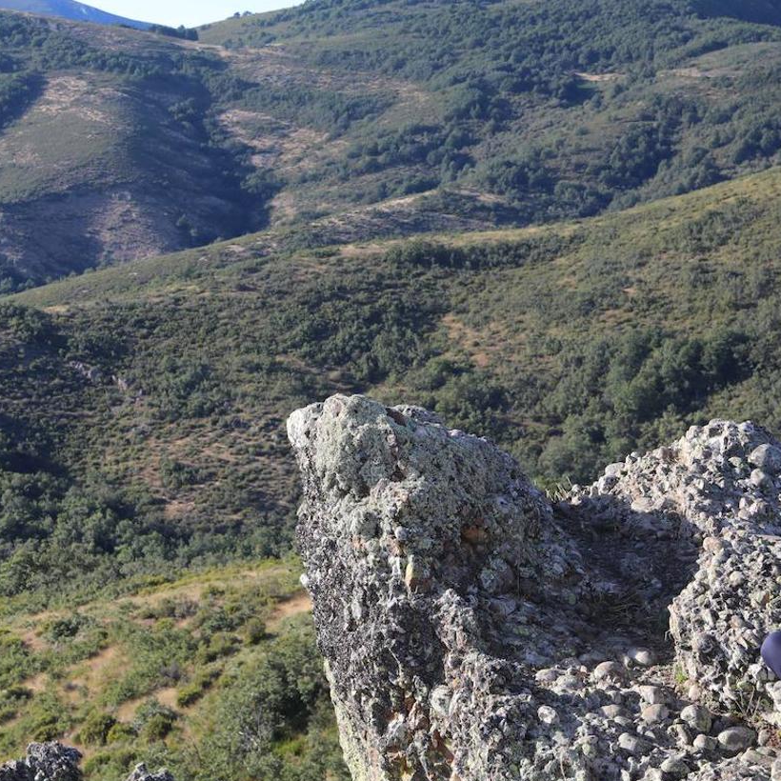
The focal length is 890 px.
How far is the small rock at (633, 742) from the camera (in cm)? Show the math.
Endpoints: (618, 736), (649, 750)
True size ≈ 16.6 cm
Size in pixels = √((649 - 618)² + (750 - 736)²) = 34 px
Depth = focal length · true size / size in pixels = 890 · 16.6 / 34 = 434.5 cm
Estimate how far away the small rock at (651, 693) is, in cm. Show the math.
Endpoints: (638, 694), (668, 694)
True size ≈ 16.1 cm
Size in pixels = 668 - 638 = 30 px
Depth = focal length · true size / size in pixels = 890 · 16.1 / 30 = 477.6 cm
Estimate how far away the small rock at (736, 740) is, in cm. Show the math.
Endpoints: (718, 743), (755, 733)
True size ≈ 19.3 cm
Size in pixels = √((755 - 718)² + (743 - 733)²) = 38 px
Depth = focal length · true size / size in pixels = 890 · 19.3 / 38 = 452.0 cm
